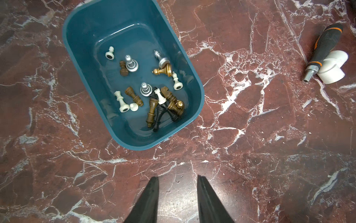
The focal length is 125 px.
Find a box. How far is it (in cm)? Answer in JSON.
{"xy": [81, 44], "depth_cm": 22.7}
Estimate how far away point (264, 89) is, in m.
0.298
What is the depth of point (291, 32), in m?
0.322
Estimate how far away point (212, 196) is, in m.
0.071
